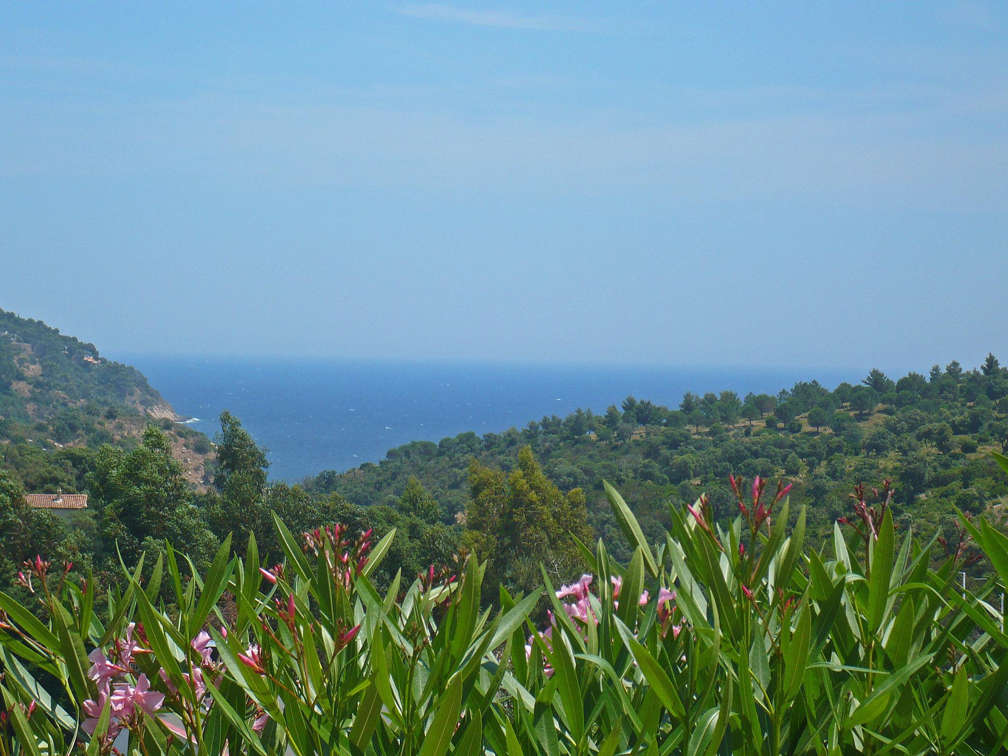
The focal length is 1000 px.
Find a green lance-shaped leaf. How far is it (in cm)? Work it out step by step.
Location: (881, 573)
Endpoints: (874, 630), (888, 509)
Size in pixels = sqrt((888 - 874)^2 + (630 - 509)^2) = 122 px
Real size ≈ 12.2 cm
Depth = focal length * real size / size in pixels = 1000 * 12.2 / 122 = 100.0 cm
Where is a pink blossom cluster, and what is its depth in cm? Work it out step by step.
Location: (585, 607)
Endpoints: (529, 637), (675, 595)
Size in pixels = sqrt((675 - 529)^2 + (637 - 595)^2) = 152 px
Real size ≈ 15.9 cm
Depth = focal length * real size / size in pixels = 1000 * 15.9 / 152 = 104.6 cm
